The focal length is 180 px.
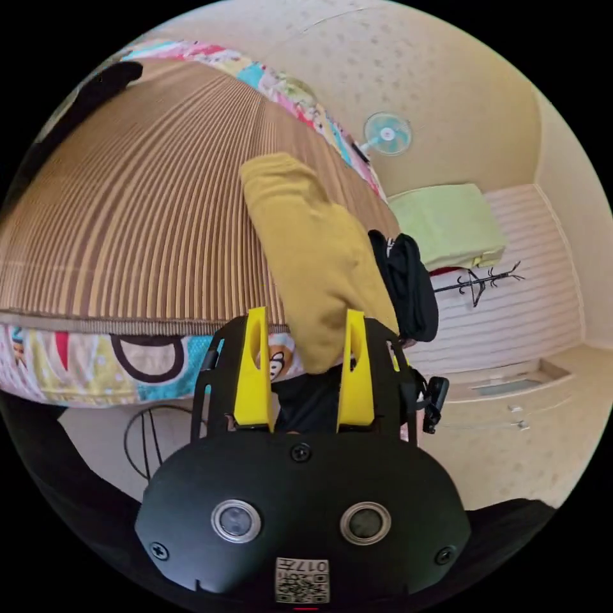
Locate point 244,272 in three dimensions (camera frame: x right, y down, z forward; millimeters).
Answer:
(-75, -47, 199)

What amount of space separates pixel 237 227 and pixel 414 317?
0.521 metres

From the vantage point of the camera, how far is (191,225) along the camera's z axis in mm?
157

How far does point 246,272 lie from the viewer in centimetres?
20.0

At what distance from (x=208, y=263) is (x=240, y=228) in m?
0.069

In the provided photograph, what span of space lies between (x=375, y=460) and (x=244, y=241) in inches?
9.27

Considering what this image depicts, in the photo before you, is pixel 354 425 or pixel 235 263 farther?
pixel 235 263

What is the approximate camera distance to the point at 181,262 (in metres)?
0.147

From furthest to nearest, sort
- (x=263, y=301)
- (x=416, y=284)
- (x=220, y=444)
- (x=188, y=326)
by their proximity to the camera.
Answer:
(x=416, y=284) → (x=263, y=301) → (x=188, y=326) → (x=220, y=444)

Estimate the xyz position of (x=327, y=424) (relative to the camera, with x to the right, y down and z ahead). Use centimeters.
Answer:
(4.0, 23.7, 34.0)

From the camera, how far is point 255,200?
0.665ft

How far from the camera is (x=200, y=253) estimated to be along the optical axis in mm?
163

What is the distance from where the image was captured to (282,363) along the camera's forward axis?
224 millimetres

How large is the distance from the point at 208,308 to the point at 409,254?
57.5 centimetres

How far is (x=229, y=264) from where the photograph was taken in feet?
0.613

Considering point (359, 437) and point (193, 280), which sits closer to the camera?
point (359, 437)

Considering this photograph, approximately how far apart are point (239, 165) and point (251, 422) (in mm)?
328

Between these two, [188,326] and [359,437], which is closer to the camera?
[359,437]

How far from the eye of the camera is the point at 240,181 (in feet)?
0.704

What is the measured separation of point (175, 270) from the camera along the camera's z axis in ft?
0.466

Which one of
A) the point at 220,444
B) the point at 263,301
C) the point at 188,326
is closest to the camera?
the point at 220,444

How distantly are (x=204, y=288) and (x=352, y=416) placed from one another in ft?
0.553

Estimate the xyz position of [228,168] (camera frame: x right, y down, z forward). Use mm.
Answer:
(-120, -214, 200)
